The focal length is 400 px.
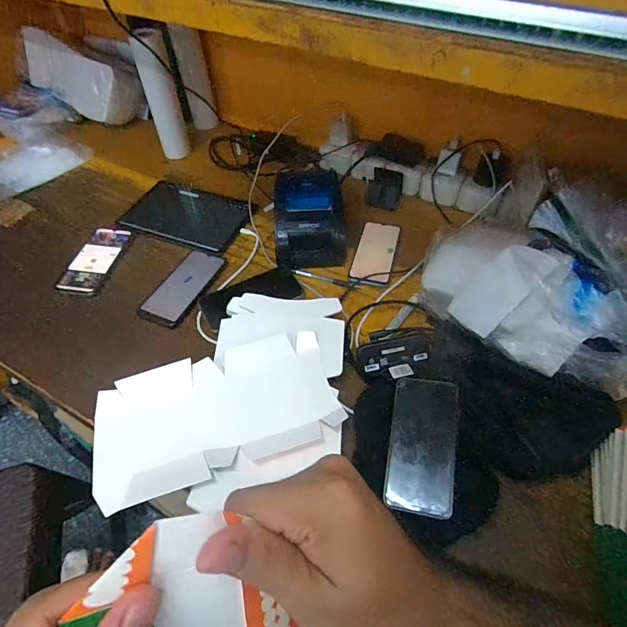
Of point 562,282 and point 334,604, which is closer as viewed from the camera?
point 334,604

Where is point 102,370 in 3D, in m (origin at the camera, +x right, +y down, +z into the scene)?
(-0.313, 0.085, 0.593)

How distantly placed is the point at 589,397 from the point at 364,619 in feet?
1.35

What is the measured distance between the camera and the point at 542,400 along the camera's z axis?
1.621 ft

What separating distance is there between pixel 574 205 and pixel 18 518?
1.07 m

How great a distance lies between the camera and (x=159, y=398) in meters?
0.55

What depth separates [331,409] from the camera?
0.53m

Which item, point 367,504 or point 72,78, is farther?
point 72,78

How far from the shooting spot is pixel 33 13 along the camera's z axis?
3.078 ft

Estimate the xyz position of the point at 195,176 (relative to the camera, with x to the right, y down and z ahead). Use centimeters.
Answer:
(-27.6, -32.0, 92.9)

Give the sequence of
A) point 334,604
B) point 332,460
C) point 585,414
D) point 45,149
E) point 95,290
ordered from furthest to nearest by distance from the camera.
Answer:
point 45,149
point 95,290
point 585,414
point 332,460
point 334,604

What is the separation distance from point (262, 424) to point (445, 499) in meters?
0.25

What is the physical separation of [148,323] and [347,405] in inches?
13.60

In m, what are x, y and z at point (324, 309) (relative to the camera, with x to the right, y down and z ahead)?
(0.018, -0.006, 0.625)

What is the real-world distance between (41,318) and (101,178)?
16.55 inches

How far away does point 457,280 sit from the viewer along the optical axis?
551 millimetres

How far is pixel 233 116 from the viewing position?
3.340 ft

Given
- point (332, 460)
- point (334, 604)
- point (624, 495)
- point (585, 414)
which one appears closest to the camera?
point (334, 604)

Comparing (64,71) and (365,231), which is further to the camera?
(64,71)

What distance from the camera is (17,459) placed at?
49.84 inches

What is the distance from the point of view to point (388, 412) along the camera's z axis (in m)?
0.52

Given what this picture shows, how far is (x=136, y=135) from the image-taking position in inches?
39.97

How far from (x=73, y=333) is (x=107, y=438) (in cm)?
20.9
